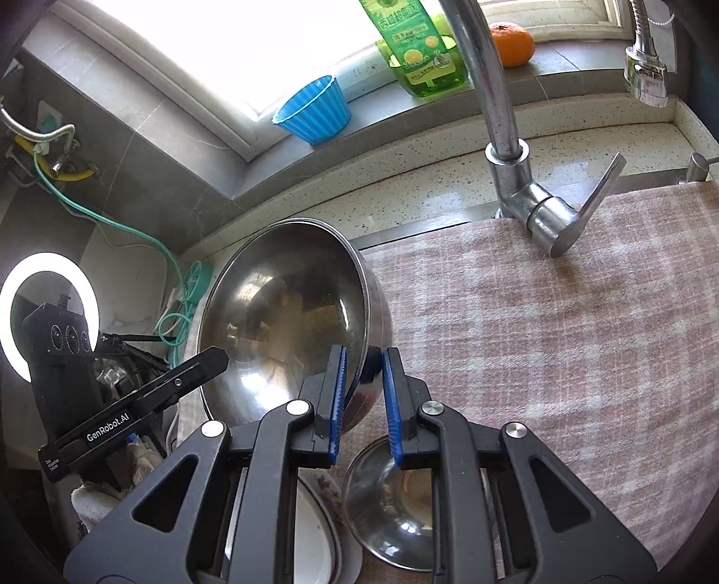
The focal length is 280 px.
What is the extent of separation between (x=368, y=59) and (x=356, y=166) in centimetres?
18.3

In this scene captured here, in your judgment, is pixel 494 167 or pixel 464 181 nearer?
pixel 494 167

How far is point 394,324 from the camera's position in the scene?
9.84 inches

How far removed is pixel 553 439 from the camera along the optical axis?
140mm

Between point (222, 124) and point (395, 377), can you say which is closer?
point (395, 377)

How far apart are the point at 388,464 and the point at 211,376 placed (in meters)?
0.14

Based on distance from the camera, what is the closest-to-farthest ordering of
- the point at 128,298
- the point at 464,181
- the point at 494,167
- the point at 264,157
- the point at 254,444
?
the point at 254,444
the point at 494,167
the point at 464,181
the point at 264,157
the point at 128,298

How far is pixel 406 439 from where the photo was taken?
0.07 m

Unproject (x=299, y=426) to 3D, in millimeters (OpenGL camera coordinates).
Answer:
(-18, -42, -73)

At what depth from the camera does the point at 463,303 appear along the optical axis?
0.728 ft

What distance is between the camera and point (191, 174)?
1.294ft

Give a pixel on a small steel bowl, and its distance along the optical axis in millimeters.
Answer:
(391, 507), 160 millimeters

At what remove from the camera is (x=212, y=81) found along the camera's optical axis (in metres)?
0.34

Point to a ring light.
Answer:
[88,307]

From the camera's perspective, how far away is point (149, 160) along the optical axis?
1.137ft

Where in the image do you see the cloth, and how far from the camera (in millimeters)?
(561, 337), 168 millimeters

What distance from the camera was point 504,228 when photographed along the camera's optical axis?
22.5 cm

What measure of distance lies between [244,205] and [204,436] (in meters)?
0.49

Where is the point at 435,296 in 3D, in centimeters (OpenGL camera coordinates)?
(6.6, -1.1, -23.9)

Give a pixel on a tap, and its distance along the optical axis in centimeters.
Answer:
(499, 112), 13.8 centimeters

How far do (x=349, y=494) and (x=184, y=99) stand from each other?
0.62 meters
